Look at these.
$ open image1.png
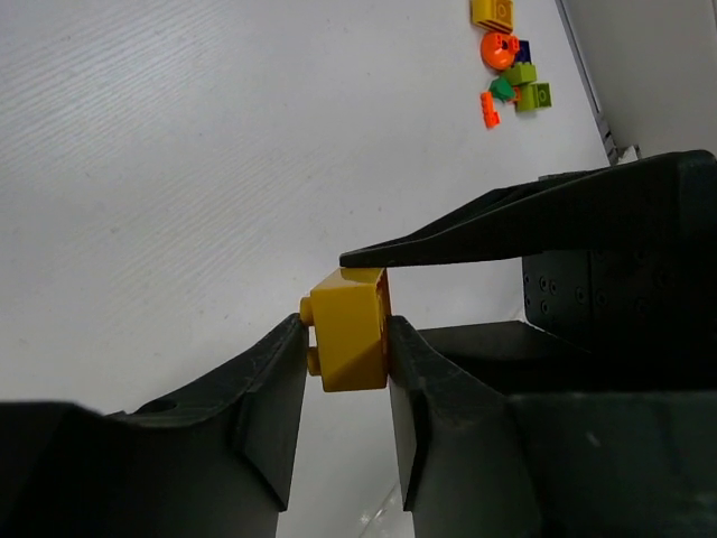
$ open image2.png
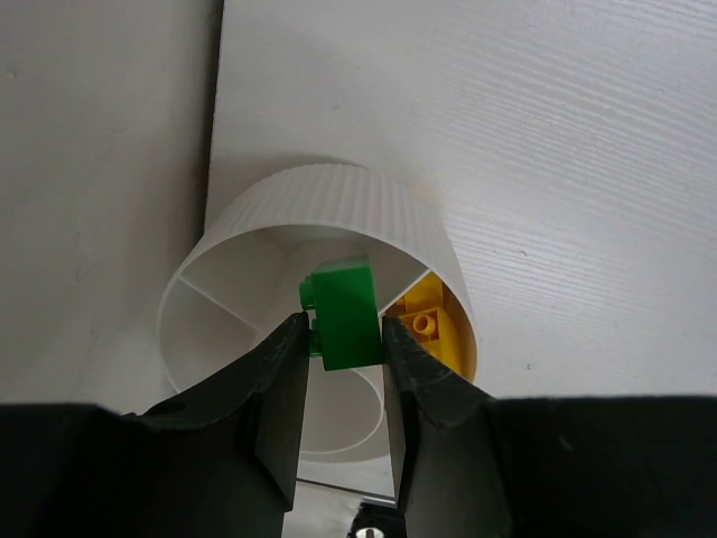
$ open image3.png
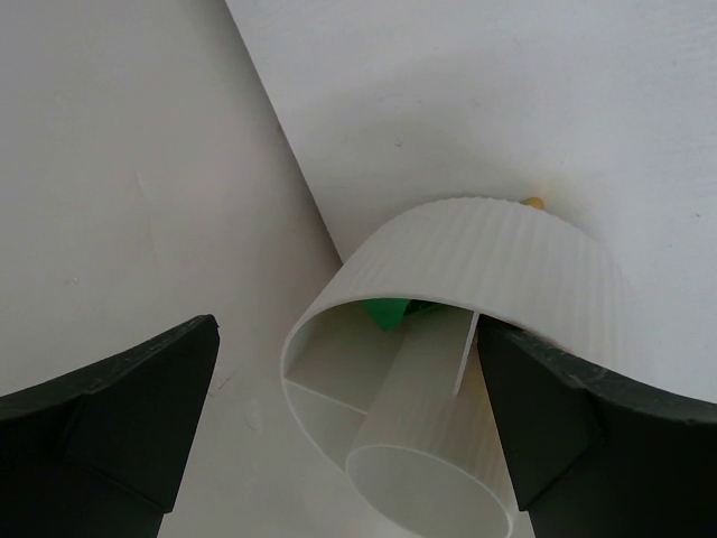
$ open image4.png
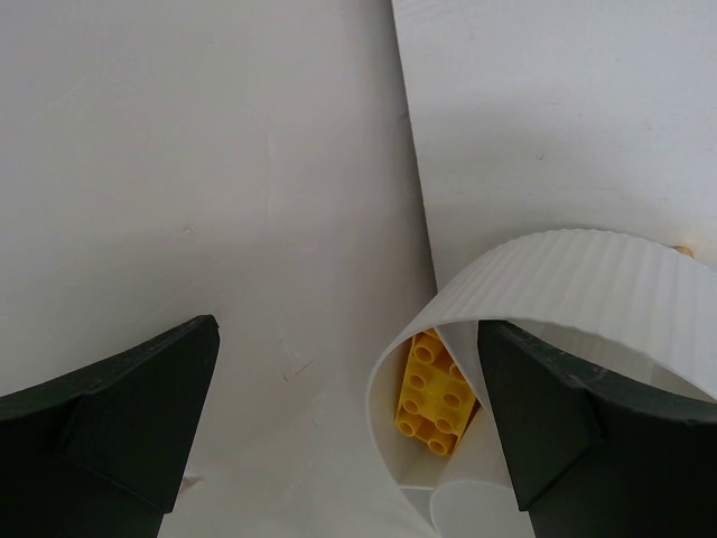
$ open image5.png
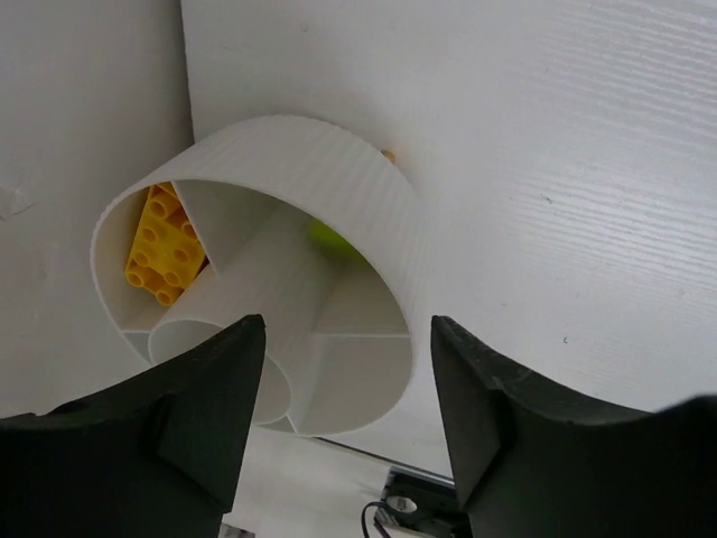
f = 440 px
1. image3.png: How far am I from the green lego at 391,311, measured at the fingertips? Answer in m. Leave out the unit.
0.039
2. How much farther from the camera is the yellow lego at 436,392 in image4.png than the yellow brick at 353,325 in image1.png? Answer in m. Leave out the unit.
0.065
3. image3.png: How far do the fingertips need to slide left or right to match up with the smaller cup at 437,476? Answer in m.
0.036 right
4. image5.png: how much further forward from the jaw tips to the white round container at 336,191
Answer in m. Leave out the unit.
0.049
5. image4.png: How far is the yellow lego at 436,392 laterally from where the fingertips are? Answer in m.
0.038 right
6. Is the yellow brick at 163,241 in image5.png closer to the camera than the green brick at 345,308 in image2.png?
No.
